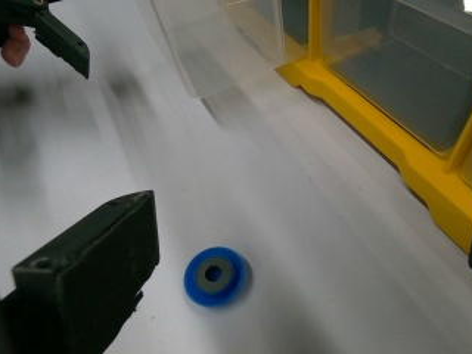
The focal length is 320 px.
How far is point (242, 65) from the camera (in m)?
0.214
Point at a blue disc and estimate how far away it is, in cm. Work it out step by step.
Location: (216, 269)
Edge pixels: (185, 277), (244, 277)
Apparent span = 244 − 185 = 59 px
Physical span ≈ 2.9 cm
Distance from the camera = focal length × physical span ÷ apparent span = 320 × 2.9 ÷ 59 = 15.7 cm
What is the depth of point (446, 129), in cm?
15.6
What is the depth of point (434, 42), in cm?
14.0
